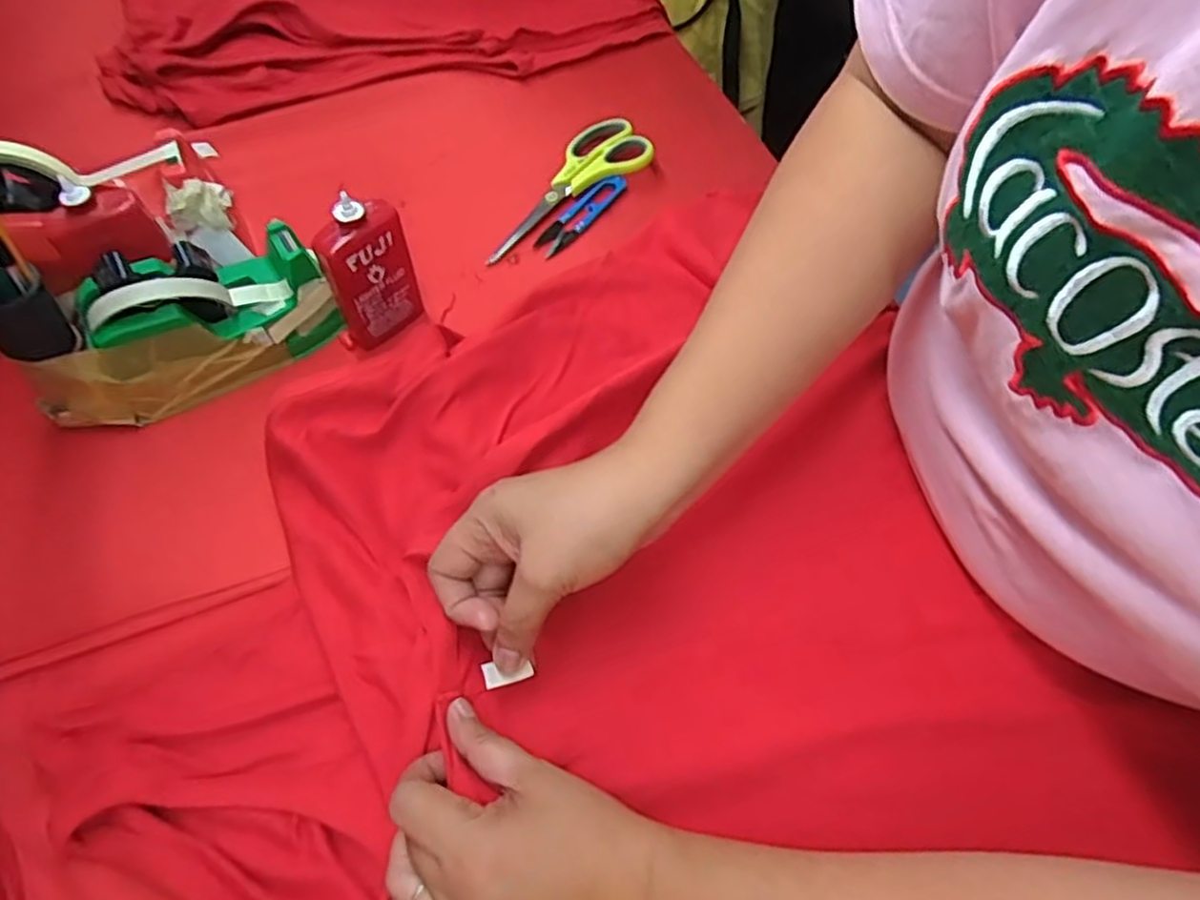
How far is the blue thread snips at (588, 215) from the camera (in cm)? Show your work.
Edge pixels: (545, 258), (626, 179)
True size ≈ 9.3 cm
Apparent size = √((626 - 545)² + (258 - 179)²) = 113 px
Focal length ≈ 700 px
Distance from the camera = focal length × true size / apparent size = 700 × 9.3 / 113 = 57.6 cm
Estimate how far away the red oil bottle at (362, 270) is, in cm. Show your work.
Edge pixels: (339, 191), (397, 334)
True size ≈ 10.5 cm
Apparent size = √((397 - 339)² + (334 - 191)²) = 154 px
Distance from the camera = focal length × true size / apparent size = 700 × 10.5 / 154 = 47.7 cm
